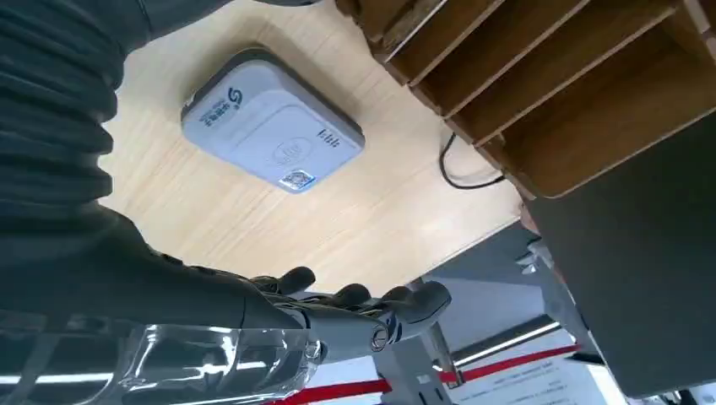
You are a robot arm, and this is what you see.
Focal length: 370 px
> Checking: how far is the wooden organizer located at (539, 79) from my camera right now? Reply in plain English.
7.3 in or so.
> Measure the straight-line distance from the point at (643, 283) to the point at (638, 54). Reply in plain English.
The distance is about 6.0 in.
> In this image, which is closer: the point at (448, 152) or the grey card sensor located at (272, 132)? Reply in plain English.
The grey card sensor located at (272, 132) sits closer.
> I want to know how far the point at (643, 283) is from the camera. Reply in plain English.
Roughly 9.8 in from the viewpoint.
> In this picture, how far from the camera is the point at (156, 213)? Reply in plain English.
I'd estimate 13.5 in.
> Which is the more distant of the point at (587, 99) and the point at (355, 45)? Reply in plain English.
The point at (355, 45) is further away.
